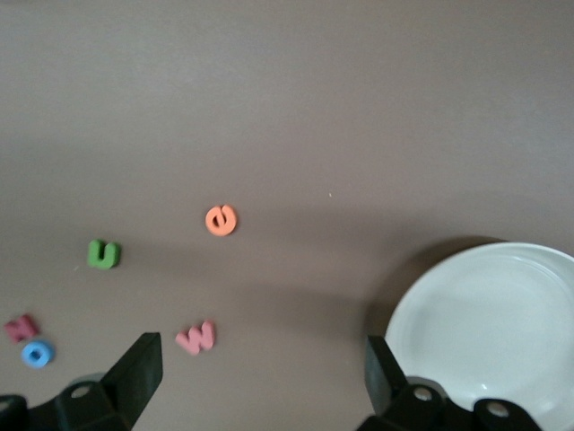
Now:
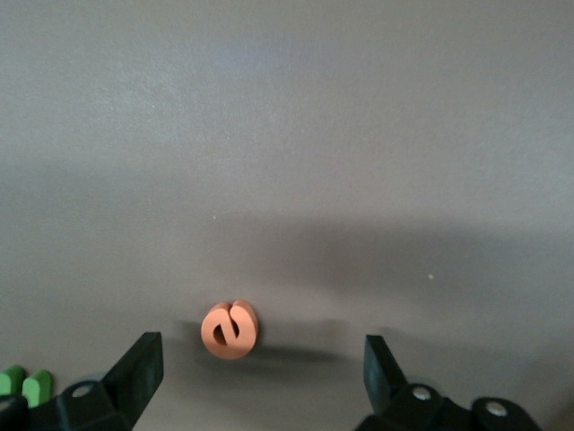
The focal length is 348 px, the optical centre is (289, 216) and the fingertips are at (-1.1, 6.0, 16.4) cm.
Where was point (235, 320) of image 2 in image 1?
[225, 214]
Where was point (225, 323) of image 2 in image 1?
[218, 215]
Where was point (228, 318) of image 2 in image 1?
[220, 212]
